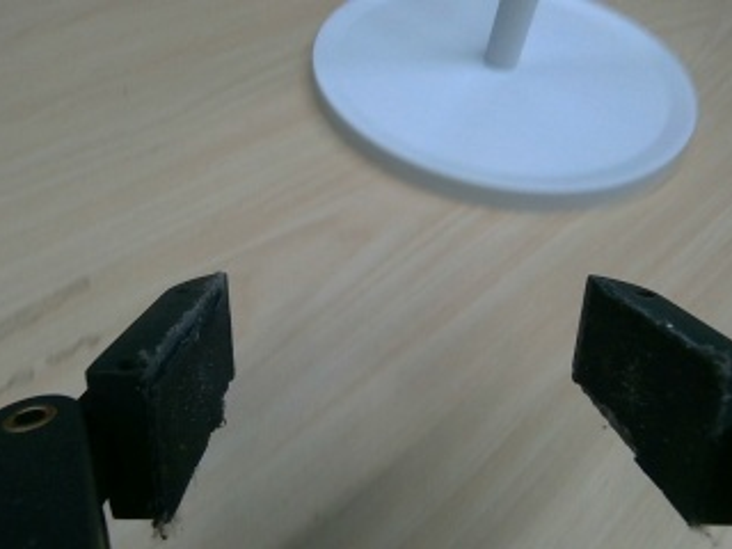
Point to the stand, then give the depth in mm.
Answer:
(506,97), 255 mm

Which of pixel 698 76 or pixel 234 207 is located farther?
pixel 698 76

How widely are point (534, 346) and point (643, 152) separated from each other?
121 mm

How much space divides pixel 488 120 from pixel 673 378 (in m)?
0.191

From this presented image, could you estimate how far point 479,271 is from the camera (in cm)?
20.1

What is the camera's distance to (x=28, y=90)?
0.255 meters

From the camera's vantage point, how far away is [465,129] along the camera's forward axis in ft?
0.779

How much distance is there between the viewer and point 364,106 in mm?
243

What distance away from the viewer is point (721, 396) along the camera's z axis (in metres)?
0.067

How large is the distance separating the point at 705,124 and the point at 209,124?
26.3 cm

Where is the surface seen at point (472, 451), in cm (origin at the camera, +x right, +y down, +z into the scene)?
(3.4, 5.7, 15.9)

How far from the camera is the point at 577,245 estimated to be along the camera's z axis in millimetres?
212

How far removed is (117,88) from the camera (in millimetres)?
260

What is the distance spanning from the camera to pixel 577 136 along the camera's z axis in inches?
9.42

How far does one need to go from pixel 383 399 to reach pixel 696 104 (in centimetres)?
23.5

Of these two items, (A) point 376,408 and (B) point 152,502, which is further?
(A) point 376,408

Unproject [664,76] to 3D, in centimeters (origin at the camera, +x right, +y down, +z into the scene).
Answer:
(16.6, -11.1, 27.6)
